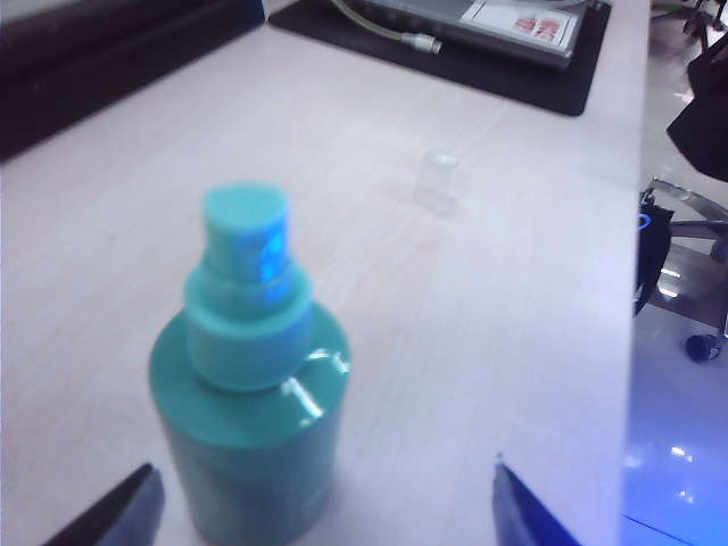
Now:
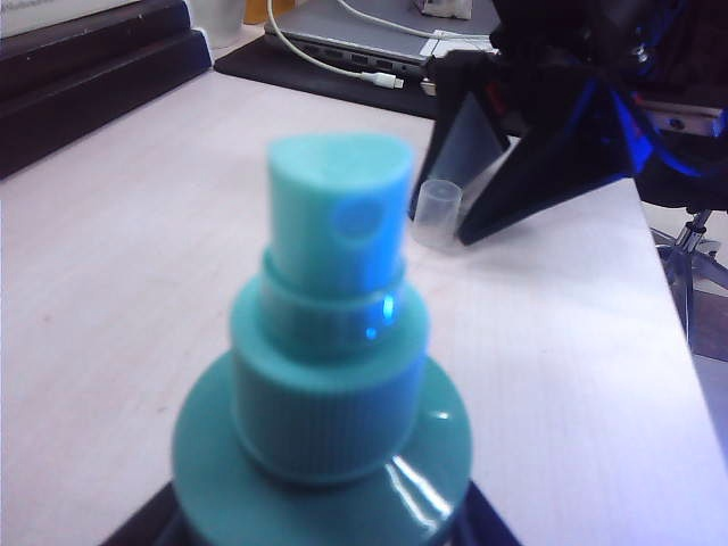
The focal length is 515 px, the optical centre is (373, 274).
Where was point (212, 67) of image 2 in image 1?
[265, 20]
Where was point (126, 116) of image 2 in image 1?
[186, 67]
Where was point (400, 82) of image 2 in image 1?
[438, 47]
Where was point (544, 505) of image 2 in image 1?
[467, 418]
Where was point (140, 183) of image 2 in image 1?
[192, 131]
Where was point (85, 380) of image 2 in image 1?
[137, 287]
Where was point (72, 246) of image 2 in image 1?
[134, 181]
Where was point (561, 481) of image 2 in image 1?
[486, 404]
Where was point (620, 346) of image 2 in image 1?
[573, 308]
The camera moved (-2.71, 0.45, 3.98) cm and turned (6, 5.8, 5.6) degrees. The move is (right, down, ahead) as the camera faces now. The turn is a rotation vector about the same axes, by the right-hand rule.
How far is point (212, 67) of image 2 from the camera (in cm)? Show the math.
In image 1: (265, 20)
Lens distortion: small
Corrected for the turn = (265, 20) rotated by (-6, -5.8, -5.6) degrees = (194, 92)
Disparity in y = 92 - 67 = 25 px
Pixels from centre = 92 - 274 = -182 px
Depth = (focal length * move down - pixels from centre * move ahead) / disparity = (515 * 0.45 - (-182) * 3.98) / 25 = (231.75 - (-724.36)) / 25 = 956.11 / 25 = 38.2 cm
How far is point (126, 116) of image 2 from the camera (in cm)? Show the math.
In image 1: (186, 67)
Lens distortion: small
Corrected for the turn = (186, 67) rotated by (-6, -5.8, -5.6) degrees = (115, 141)
Disparity in y = 141 - 116 = 25 px
Pixels from centre = 141 - 274 = -133 px
Depth = (focal length * move down - pixels from centre * move ahead) / disparity = (515 * 0.45 - (-133) * 3.98) / 25 = (231.75 - (-529.34)) / 25 = 761.09 / 25 = 30.4 cm
